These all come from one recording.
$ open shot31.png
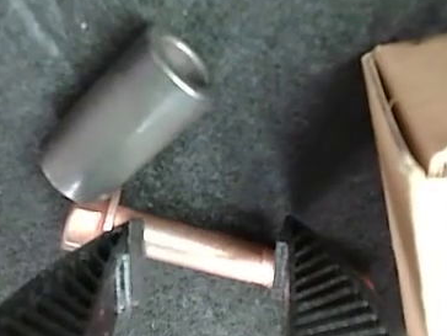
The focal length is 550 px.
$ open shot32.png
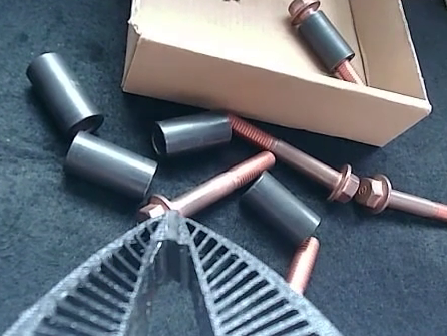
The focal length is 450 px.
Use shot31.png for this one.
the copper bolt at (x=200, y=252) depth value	12.8 cm.
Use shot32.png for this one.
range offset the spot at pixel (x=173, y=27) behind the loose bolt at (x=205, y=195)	4.9 cm.
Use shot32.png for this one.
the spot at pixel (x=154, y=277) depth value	11.1 cm.
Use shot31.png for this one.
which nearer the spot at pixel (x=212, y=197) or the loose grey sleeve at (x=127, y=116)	The loose grey sleeve at (x=127, y=116).
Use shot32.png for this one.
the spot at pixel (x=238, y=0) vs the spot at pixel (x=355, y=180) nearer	The spot at pixel (x=355, y=180).
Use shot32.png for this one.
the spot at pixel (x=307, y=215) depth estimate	19.4 cm.
